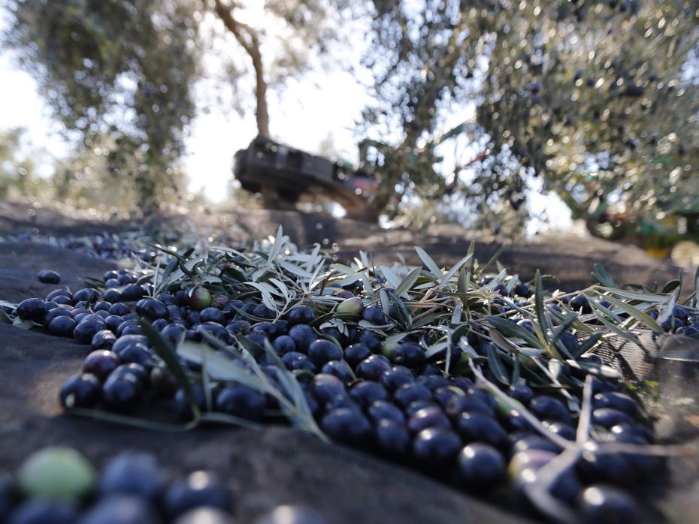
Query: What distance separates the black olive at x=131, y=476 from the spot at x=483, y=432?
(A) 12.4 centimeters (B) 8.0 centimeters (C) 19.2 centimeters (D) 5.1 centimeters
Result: A
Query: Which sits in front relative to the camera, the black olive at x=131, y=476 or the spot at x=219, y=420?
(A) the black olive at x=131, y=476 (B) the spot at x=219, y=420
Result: A
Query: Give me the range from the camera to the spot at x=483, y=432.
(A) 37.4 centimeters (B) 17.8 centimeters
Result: B
